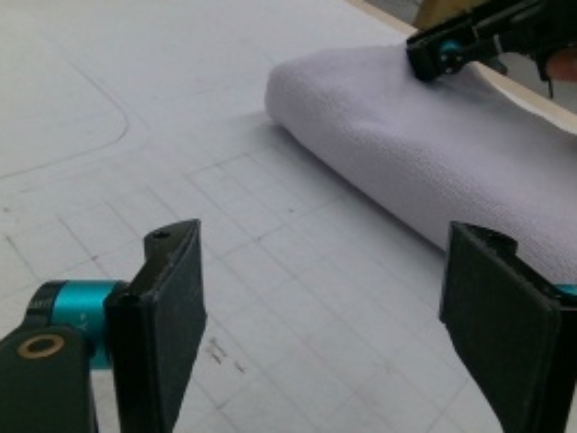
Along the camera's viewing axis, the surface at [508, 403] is 7.8 centimetres out.
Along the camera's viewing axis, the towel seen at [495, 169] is 22.5 centimetres out.
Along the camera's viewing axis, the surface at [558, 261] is 19.7 centimetres out.
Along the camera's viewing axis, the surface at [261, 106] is 28.7 centimetres out.
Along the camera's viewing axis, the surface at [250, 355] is 15.7 centimetres out.
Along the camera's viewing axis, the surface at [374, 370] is 16.6 centimetres out.
